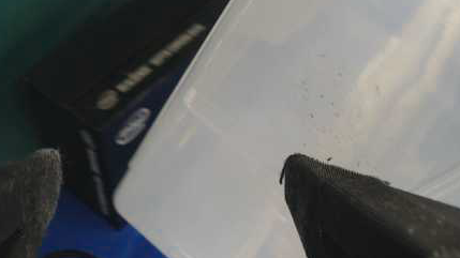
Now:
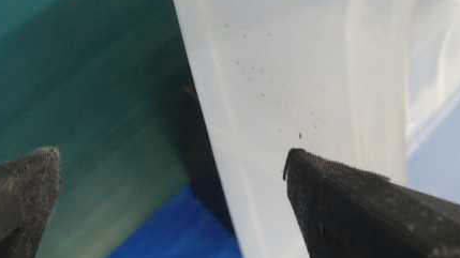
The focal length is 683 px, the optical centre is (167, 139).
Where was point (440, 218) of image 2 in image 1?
on the gripper
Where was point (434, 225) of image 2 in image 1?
on the gripper
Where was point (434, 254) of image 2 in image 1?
on the gripper
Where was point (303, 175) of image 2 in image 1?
on the gripper
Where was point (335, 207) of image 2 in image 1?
on the gripper
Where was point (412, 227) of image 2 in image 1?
on the gripper
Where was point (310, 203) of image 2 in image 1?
on the gripper
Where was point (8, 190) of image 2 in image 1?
on the gripper
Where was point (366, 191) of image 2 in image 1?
on the gripper
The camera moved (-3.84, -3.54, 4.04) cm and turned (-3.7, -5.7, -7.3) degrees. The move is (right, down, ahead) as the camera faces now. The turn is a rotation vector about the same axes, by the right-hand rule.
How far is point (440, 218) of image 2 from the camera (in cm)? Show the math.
Match in image 1: it moves with the camera, so can't triangulate
Depth by eye ≈ 10.9 cm
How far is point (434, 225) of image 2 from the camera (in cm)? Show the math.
Match in image 1: it moves with the camera, so can't triangulate
Depth by eye ≈ 10.6 cm
